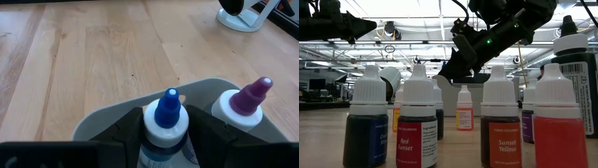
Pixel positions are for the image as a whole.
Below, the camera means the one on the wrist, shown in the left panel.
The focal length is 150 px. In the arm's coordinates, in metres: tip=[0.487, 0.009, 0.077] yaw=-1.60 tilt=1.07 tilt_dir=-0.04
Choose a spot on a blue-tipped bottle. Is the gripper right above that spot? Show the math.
Blue-tipped bottle: at (166, 116)
Where the gripper would land: (157, 149)
Gap right in the picture ≈ -0.003 m
Gap up in the picture ≈ -0.017 m, ignoring height (the point only appears above the landing spot because of the viewpoint)
Picture right, in the arm's axes = (cos(yaw), sin(yaw)) = (cos(-1.60), sin(-1.60)) = (-0.029, -1.000)
Picture up, in the arm's axes = (-sin(yaw), cos(yaw)) = (1.000, -0.029)
Move = gap right × picture right + gap up × picture up = -0.003 × (-0.029, -1.000) + (-0.017) × (1.000, -0.029) = (-0.017, 0.003) m
Goal = tip + move = (0.487, 0.009) + (-0.017, 0.003) = (0.470, 0.012) m
Length of the move = √((-0.017)² + 0.003²) = 0.017 m
Lined up (within 0.02 m)? 0.017 < 0.02, so yes
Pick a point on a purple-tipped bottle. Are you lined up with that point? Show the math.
Purple-tipped bottle: at (245, 105)
Where the gripper would land: (157, 149)
Gap right in the picture ≈ 0.043 m
Gap up in the picture ≈ -0.009 m, ignoring height (the point only appears above the landing spot because of the viewpoint)
Picture right, in the arm's axes = (cos(yaw), sin(yaw)) = (cos(-1.60), sin(-1.60)) = (-0.029, -1.000)
Picture up, in the arm's axes = (-sin(yaw), cos(yaw)) = (1.000, -0.029)
Move = gap right × picture right + gap up × picture up = 0.043 × (-0.029, -1.000) + (-0.009) × (1.000, -0.029) = (-0.010, -0.043) m
Goal = tip + move = (0.487, 0.009) + (-0.010, -0.043) = (0.477, -0.034) m
Length of the move = √((-0.010)² + (-0.043)²) = 0.044 m
Lined up (within 0.02 m)? 0.044 ≥ 0.02, so no
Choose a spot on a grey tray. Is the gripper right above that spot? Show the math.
Grey tray: at (101, 119)
Where the gripper would land: (157, 149)
Gap right in the picture ≈ -0.047 m
Gap up in the picture ≈ -0.003 m
Picture right, in the arm's axes = (cos(yaw), sin(yaw)) = (cos(-1.60), sin(-1.60)) = (-0.029, -1.000)
Picture up, in the arm's axes = (-sin(yaw), cos(yaw)) = (1.000, -0.029)
Move = gap right × picture right + gap up × picture up = -0.047 × (-0.029, -1.000) + (-0.003) × (1.000, -0.029) = (-0.002, 0.047) m
Goal = tip + move = (0.487, 0.009) + (-0.002, 0.047) = (0.485, 0.056) m
Length of the move = √((-0.002)² + 0.047²) = 0.047 m
Lined up (within 0.02 m)? 0.047 ≥ 0.02, so no
